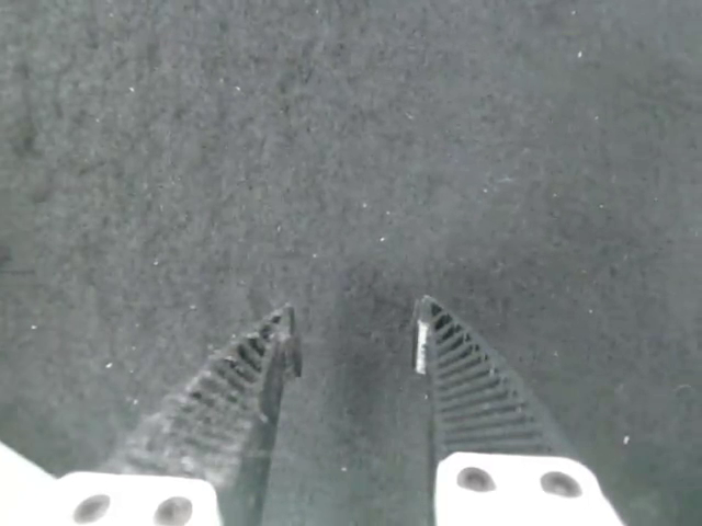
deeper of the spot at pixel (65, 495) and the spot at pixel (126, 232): the spot at pixel (126, 232)
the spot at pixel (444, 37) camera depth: 6 in
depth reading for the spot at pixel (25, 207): 6 in
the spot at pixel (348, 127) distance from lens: 6 in
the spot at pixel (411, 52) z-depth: 6 in
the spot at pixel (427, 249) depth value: 6 in
